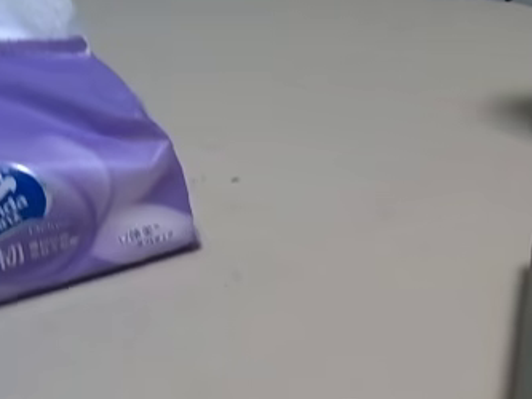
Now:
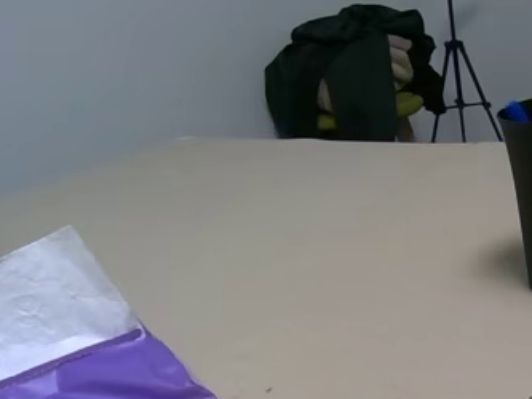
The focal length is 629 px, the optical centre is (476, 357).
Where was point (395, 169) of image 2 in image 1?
[410, 12]
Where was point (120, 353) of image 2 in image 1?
[56, 64]
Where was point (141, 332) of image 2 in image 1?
[86, 47]
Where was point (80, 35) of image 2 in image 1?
out of view
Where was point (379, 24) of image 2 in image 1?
out of view
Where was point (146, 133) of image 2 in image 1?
out of view
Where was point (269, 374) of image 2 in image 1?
[237, 166]
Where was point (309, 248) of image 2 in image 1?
[302, 61]
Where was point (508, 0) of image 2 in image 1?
out of view
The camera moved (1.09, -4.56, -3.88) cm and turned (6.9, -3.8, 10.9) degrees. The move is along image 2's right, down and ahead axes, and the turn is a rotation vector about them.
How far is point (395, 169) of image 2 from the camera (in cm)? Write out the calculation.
Same point in image 1: (410, 12)
Lens distortion: too large to triangulate
Depth by eye ≈ 72.3 cm
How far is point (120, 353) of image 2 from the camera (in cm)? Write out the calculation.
Same point in image 1: (56, 64)
Lens distortion: too large to triangulate
Depth by eye ≈ 27.2 cm
